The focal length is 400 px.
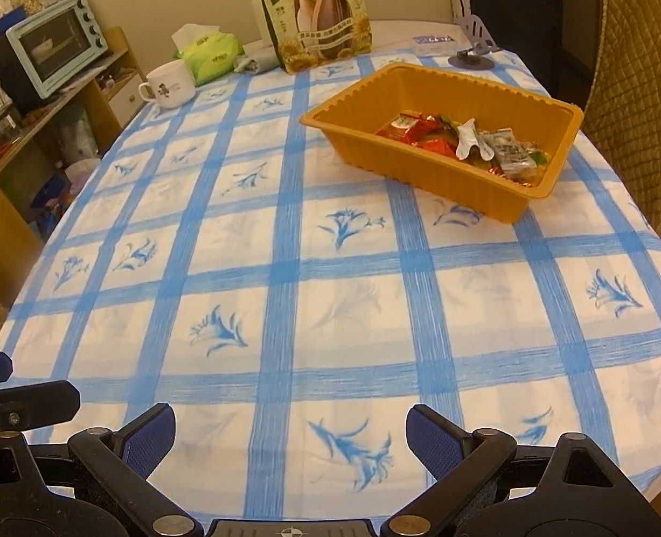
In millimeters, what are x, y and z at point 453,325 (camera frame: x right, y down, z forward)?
(96, 43, 304)

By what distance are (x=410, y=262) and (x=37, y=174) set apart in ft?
4.991

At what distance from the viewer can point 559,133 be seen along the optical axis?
0.410 m

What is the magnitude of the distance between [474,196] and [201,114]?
516 millimetres

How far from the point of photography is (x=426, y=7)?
1.184m

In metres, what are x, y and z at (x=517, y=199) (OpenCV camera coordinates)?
(0.166, -0.064, 0.327)

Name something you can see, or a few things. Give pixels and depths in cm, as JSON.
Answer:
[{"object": "pale blue toaster oven", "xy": [58, 42], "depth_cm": 102.1}, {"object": "orange plastic tray", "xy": [405, 155], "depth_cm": 37.8}]

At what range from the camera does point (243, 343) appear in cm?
32.4

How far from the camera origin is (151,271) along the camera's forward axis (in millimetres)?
405

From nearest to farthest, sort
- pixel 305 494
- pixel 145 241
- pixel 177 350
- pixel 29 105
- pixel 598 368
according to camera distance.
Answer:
pixel 305 494
pixel 598 368
pixel 177 350
pixel 145 241
pixel 29 105

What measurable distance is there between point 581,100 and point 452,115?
2283mm

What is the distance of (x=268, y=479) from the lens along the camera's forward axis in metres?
0.244

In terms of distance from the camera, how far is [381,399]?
0.273m

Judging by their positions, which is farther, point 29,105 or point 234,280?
point 29,105

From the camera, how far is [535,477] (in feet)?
0.256

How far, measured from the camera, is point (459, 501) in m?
0.061

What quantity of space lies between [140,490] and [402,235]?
1.117 feet

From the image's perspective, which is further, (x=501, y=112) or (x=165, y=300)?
(x=501, y=112)
